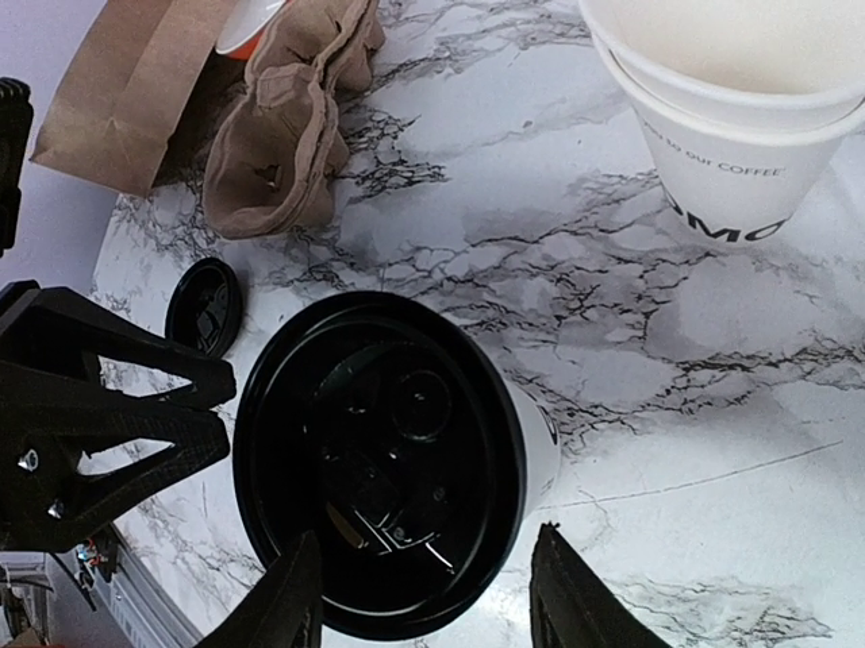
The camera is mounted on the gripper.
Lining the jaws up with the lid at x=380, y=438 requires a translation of 0.012 metres left and 0.006 metres up.
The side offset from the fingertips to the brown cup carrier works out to 0.104 metres left.
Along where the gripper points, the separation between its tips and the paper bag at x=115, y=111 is 0.306 metres.
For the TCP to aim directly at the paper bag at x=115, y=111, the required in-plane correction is 0.267 metres left and 0.112 metres up.
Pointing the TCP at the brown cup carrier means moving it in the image up.
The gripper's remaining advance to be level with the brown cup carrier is 0.274 metres.
